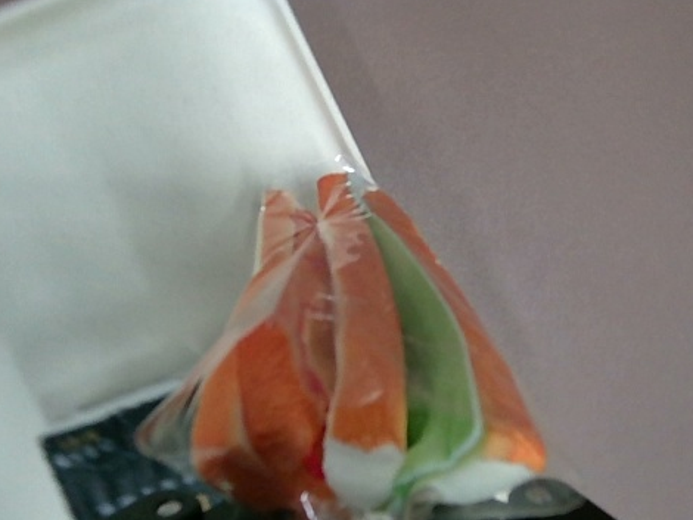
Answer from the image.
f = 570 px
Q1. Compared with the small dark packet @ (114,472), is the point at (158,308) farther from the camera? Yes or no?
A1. Yes.

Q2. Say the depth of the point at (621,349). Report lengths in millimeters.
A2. 240 millimeters.

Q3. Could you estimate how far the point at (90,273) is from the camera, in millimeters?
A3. 220 millimeters.

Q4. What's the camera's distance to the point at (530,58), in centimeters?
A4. 23.0 centimeters.

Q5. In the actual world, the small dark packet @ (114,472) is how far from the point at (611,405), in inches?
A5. 7.7 inches.

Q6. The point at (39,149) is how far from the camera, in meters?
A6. 0.217 meters.

